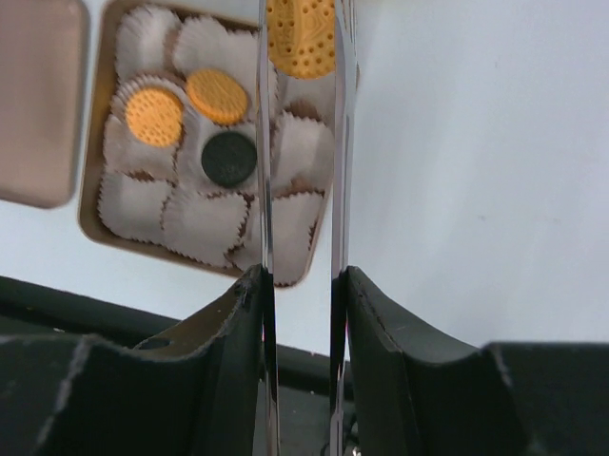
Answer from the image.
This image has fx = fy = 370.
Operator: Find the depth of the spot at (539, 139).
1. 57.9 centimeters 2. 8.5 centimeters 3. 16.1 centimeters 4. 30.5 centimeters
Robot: 4. 30.5 centimeters
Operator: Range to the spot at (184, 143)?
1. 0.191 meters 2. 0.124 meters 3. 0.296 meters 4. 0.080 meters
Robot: 3. 0.296 meters
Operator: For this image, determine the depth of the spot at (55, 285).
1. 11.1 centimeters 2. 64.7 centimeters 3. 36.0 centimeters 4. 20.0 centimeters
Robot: 3. 36.0 centimeters
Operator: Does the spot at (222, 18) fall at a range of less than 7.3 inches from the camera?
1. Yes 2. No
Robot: 2. No
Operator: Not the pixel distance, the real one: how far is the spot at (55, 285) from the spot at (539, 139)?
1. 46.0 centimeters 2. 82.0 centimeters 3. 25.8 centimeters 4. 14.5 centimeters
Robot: 1. 46.0 centimeters
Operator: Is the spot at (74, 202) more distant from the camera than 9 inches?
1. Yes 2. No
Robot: 1. Yes
